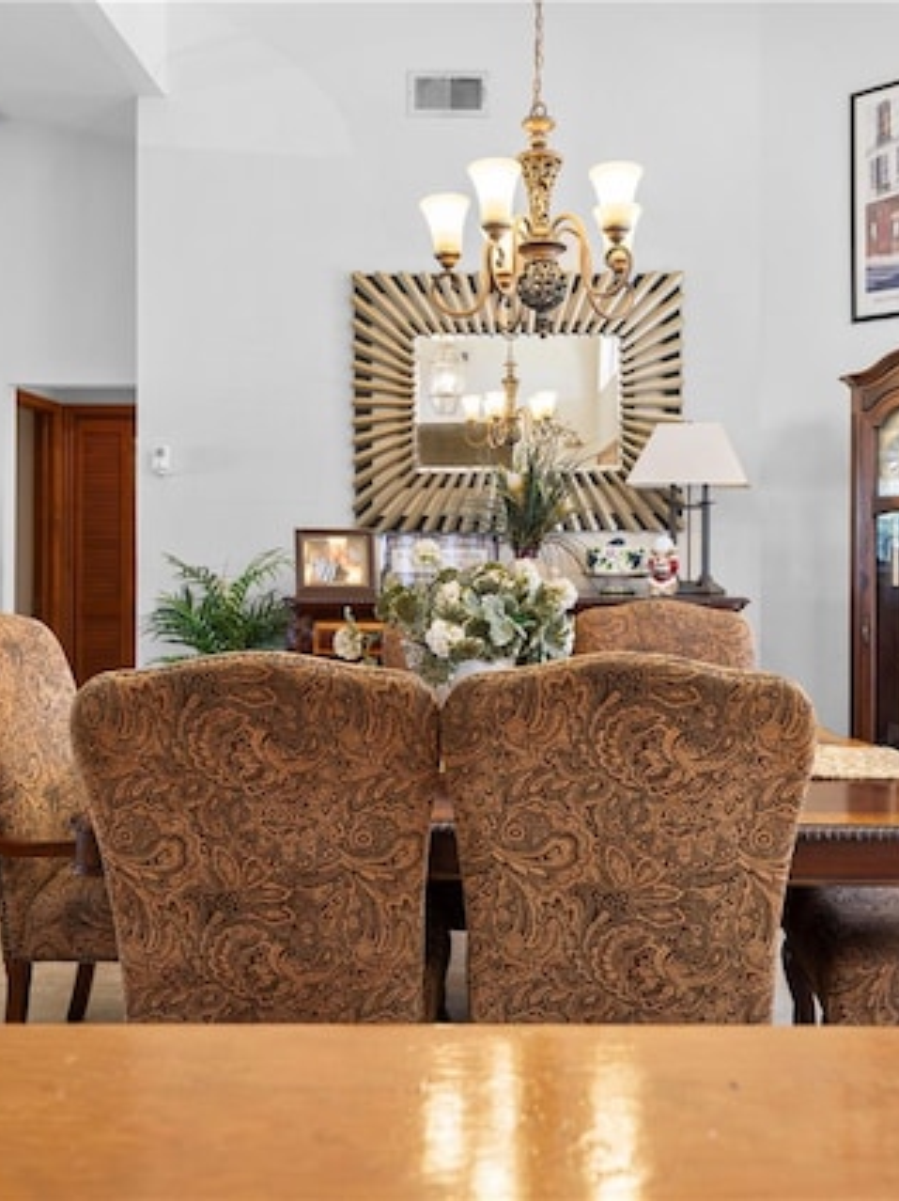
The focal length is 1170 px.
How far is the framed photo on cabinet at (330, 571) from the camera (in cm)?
471.9
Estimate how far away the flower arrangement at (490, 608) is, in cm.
223.8
